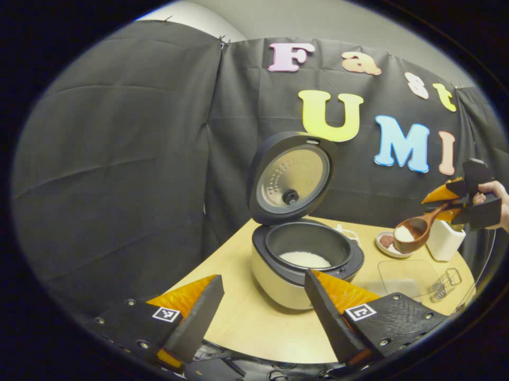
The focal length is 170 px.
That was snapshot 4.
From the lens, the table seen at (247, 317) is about 29.5 cm away.
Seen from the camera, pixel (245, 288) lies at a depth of 39.9 cm.
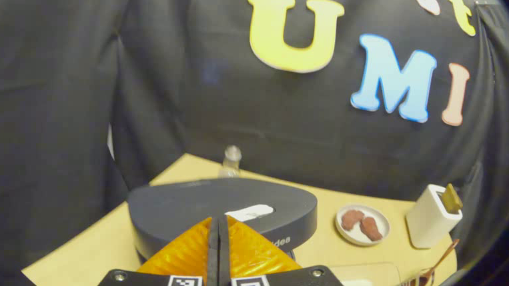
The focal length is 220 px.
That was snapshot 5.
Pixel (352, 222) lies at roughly 61.8 cm from the camera.
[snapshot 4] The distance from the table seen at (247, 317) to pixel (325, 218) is 76.5 cm.
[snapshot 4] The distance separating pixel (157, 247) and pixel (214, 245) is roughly 48.7 cm.
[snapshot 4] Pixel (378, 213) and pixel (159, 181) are 119.5 cm apart.
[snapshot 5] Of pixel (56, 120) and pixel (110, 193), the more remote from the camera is pixel (110, 193).
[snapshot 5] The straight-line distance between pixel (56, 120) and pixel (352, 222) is 110.1 cm.
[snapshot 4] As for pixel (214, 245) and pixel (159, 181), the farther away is pixel (214, 245).
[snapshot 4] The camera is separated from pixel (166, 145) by 73.3 cm.
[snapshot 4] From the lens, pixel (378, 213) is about 77.9 cm away.
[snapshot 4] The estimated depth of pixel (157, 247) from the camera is 74.0 cm.
